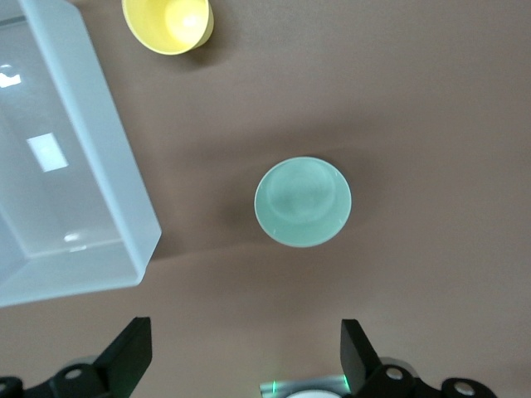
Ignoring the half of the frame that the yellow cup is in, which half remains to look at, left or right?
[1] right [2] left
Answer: 1
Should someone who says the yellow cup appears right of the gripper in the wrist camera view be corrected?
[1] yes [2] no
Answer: 1
